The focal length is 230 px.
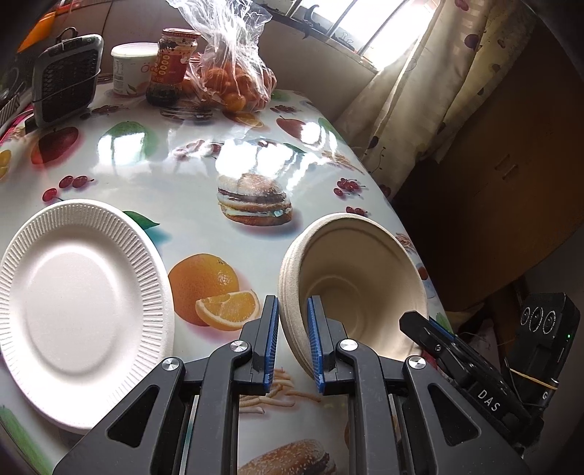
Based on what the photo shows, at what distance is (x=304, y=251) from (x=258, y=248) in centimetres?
10.1

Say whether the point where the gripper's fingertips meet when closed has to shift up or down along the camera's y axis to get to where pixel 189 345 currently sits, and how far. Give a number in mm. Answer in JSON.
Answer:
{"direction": "down", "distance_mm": 41}

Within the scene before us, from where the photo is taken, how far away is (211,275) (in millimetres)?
186

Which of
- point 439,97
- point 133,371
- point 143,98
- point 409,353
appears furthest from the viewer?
point 439,97

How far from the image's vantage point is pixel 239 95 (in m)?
0.319

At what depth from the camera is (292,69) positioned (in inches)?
20.29

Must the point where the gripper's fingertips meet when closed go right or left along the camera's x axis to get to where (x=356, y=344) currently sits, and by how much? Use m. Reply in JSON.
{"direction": "right", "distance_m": 0.026}

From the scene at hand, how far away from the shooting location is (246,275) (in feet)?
0.666

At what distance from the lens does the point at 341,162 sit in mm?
408

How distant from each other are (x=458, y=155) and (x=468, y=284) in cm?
56.3

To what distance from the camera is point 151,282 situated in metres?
0.135

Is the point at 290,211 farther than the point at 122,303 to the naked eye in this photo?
Yes

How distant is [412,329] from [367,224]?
9.1cm

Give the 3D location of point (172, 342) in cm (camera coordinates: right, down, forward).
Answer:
(-7.7, 6.3, 12.2)

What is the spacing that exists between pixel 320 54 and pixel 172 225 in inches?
26.03

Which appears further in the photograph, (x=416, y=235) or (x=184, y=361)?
(x=416, y=235)

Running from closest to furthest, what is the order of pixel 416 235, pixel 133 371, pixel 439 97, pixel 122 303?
1. pixel 133 371
2. pixel 122 303
3. pixel 439 97
4. pixel 416 235

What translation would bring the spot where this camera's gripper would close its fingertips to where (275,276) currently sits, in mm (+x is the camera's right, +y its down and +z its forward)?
(-14, -5, 87)

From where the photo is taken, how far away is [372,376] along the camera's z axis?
61 millimetres

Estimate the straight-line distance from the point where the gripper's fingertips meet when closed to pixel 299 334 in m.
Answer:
0.027

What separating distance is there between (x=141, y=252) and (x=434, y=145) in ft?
3.512

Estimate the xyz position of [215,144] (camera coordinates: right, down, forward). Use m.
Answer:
(-0.105, -0.142, 0.280)

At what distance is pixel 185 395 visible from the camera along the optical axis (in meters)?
0.061

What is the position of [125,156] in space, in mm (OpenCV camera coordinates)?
(-195, -106, 198)

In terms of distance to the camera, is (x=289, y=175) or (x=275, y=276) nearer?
(x=275, y=276)

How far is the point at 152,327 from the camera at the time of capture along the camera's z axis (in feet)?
0.396

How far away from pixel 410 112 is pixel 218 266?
0.597m
